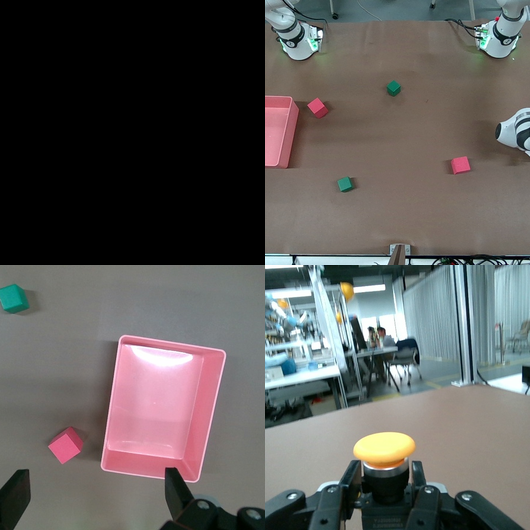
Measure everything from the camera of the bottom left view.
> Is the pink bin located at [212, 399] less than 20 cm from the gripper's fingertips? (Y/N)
N.
